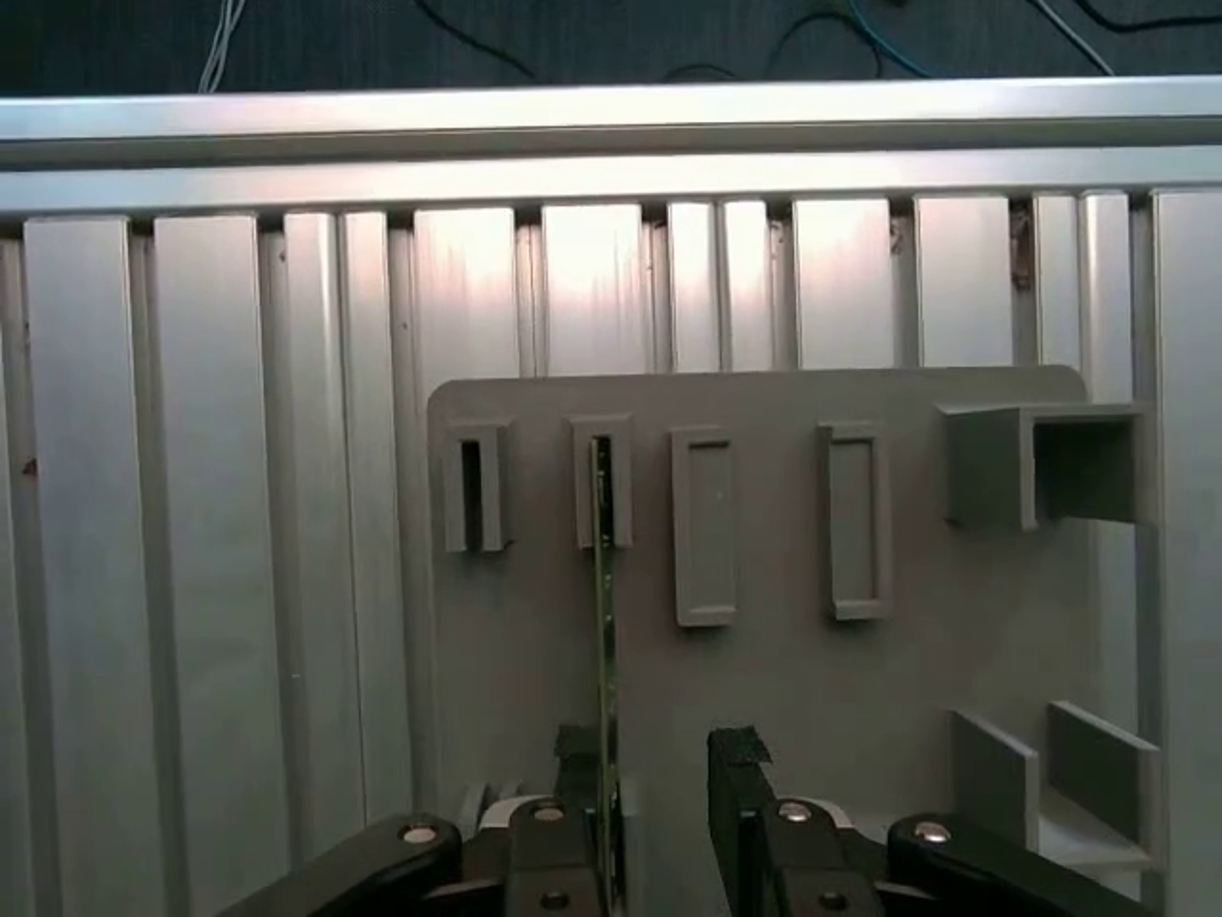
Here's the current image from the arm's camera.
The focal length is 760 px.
the grey slot block at (x=701, y=453) est. width (cm) = 1.8
max dimension of the grey slot block at (x=701, y=453) (cm) = 5.8
the grey slot block at (x=701, y=453) depth (cm) = 22.3
